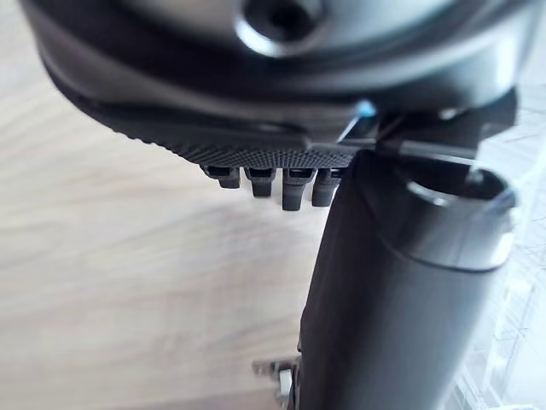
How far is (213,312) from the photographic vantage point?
23.0 cm

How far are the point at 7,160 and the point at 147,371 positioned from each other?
0.736 ft

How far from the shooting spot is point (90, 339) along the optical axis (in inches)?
9.70

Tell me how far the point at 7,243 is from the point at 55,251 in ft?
0.15

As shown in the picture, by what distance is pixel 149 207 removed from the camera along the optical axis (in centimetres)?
20.1

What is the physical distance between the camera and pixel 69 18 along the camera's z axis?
0.128 ft

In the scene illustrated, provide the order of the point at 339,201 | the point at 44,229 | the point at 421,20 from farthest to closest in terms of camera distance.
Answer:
1. the point at 44,229
2. the point at 339,201
3. the point at 421,20

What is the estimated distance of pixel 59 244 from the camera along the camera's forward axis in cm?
21.5

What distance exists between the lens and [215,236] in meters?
0.21

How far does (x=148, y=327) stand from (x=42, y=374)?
15.0 centimetres

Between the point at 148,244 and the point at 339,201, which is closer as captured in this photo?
the point at 339,201

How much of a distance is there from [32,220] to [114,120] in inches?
9.31

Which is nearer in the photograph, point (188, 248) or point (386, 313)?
point (386, 313)

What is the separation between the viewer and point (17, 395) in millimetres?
280

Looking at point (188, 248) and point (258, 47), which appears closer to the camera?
point (258, 47)

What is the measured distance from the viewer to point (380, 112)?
46 millimetres

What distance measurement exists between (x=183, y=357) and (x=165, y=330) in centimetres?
3.5

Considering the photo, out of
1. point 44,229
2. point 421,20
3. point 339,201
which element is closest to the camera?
point 421,20

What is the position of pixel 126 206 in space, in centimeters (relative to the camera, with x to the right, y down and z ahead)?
(-12.5, -1.0, 20.2)

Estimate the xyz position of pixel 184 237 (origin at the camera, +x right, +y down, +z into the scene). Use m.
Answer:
(-0.081, 0.016, 0.208)

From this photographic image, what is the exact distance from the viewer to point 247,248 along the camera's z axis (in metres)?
0.21

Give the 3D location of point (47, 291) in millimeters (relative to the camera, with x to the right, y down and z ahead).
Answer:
(-217, 67, 231)

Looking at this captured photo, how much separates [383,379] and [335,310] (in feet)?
0.05
